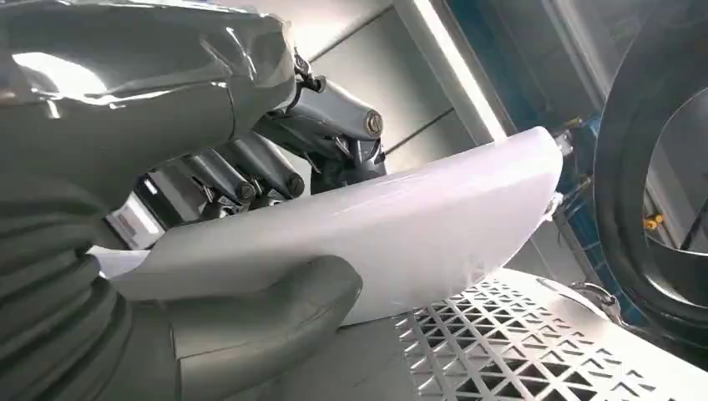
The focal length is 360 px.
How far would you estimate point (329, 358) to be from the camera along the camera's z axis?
0.440 ft

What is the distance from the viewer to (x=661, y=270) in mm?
168

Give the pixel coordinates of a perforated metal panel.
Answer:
(543, 342)

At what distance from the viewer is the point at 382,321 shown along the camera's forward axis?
151 mm

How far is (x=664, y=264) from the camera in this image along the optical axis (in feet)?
0.559
